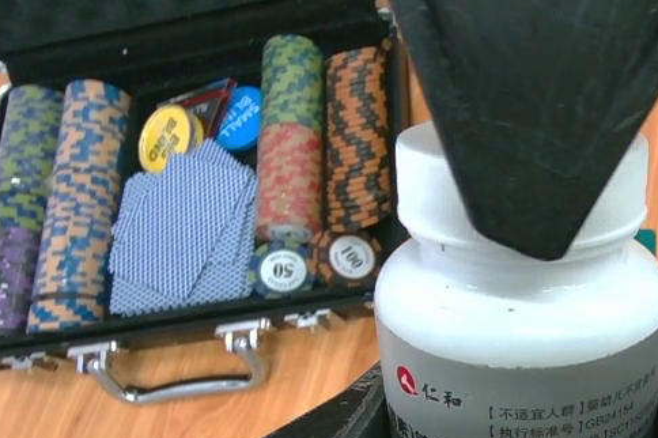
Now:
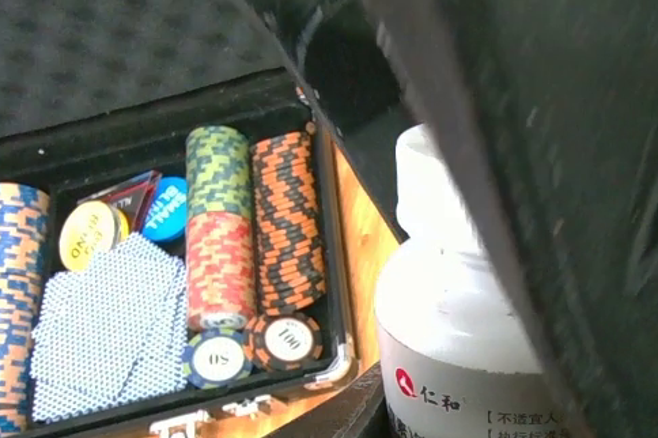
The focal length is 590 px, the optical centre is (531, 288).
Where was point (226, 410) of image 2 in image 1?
[287, 320]
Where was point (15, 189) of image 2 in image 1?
[100, 87]
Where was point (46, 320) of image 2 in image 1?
[125, 218]
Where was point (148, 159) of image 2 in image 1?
[226, 66]
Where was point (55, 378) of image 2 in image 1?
[130, 275]
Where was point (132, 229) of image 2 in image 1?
[207, 135]
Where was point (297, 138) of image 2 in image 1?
[372, 53]
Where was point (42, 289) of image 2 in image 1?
[122, 187]
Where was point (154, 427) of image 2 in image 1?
[219, 330]
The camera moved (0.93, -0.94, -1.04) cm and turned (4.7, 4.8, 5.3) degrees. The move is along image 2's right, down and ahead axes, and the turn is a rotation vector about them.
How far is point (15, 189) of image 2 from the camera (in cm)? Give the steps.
Same point in image 1: (100, 87)
Lens distortion: too large to triangulate
Depth by eye ≈ 38.6 cm
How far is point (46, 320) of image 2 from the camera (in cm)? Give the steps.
Same point in image 1: (125, 218)
Lens distortion: too large to triangulate
Depth by eye ≈ 36.7 cm
